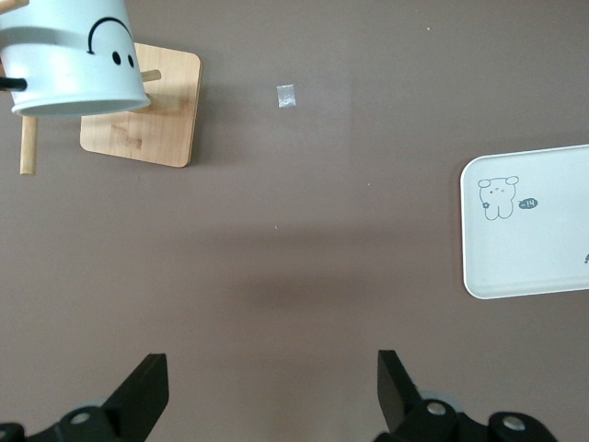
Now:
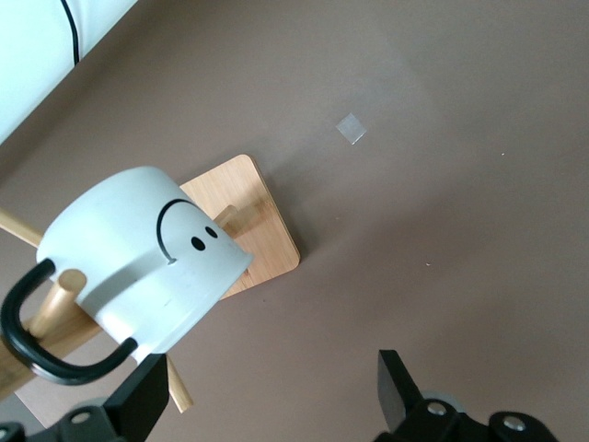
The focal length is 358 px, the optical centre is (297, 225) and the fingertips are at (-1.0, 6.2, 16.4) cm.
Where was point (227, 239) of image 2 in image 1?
[139, 74]
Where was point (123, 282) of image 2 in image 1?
[44, 38]
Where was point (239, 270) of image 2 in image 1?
[134, 96]
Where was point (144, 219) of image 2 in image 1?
[88, 11]
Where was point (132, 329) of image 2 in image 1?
[28, 73]
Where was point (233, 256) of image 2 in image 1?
[135, 86]
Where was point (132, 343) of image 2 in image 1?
[23, 83]
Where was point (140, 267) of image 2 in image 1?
[64, 37]
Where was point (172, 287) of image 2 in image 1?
[79, 68]
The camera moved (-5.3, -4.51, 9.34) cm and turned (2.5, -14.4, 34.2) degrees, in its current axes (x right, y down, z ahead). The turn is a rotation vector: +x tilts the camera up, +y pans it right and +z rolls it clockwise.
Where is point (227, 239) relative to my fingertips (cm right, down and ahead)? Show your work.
Same point in image 1: (139, 74)
Lens distortion: small
Corrected for the turn = (139, 74) rotated by (-2.5, 14.4, -34.2) degrees = (189, 182)
Shift in y = 182 - 239 = -57 px
Pixels from centre = 182 - 225 = -43 px
Depth = (focal length * move down - pixels from centre * move ahead) / shift = (358 * (-4.51) - (-43) * 9.34) / (-57) = (-1614.58 - (-401.62)) / (-57) = -1212.96 / (-57) = 21.3 cm
Right of the camera = (x - centre x) * depth / focal length = (227 - 297) * 21.3 / 358 = -4.2 cm
Down from the camera = (y - centre y) * depth / focal length = (239 - 225) * 21.3 / 358 = 0.8 cm
From the fingertips = (right, down, depth) - fingertips = (-4.2, 0.8, 21.3) - (-1.0, 6.2, 16.4) = (-3.2, -5.4, 4.9) cm
Between the fingers? no
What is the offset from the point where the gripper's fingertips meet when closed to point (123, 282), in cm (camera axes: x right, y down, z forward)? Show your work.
Same point in image 1: (44, 38)
Lens distortion: small
Corrected for the turn = (44, 38) rotated by (-2.5, 14.4, -34.2) degrees = (114, 205)
Shift in y = 205 - 282 = -77 px
Pixels from centre = 205 - 225 = -20 px
Depth = (focal length * move down - pixels from centre * move ahead) / shift = (358 * (-4.51) - (-20) * 9.34) / (-77) = (-1614.58 - (-186.8)) / (-77) = -1427.78 / (-77) = 18.5 cm
Right of the camera = (x - centre x) * depth / focal length = (123 - 297) * 18.5 / 358 = -9.0 cm
Down from the camera = (y - centre y) * depth / focal length = (282 - 225) * 18.5 / 358 = 2.9 cm
From the fingertips = (right, down, depth) - fingertips = (-9.0, 2.9, 18.5) - (-1.0, 6.2, 16.4) = (-8.0, -3.3, 2.1) cm
Between the fingers? no
